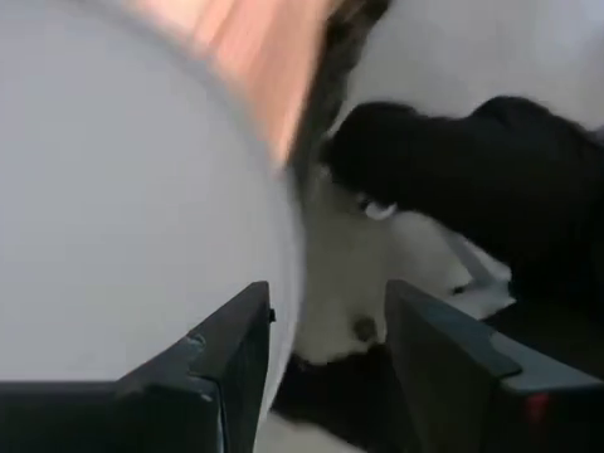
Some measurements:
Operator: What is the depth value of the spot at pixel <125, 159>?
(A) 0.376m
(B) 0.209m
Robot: B
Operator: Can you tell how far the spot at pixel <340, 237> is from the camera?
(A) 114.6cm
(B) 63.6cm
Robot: A
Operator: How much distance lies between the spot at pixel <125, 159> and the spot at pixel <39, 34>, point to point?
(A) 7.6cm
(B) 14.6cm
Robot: A
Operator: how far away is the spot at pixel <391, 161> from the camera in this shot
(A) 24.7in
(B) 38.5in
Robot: A
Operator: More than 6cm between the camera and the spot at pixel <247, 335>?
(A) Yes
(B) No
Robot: A
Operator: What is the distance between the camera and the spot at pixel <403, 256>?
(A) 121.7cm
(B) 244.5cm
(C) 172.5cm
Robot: A
